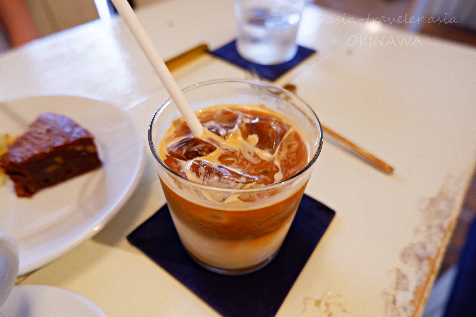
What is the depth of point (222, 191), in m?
0.14
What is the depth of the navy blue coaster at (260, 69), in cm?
39.5
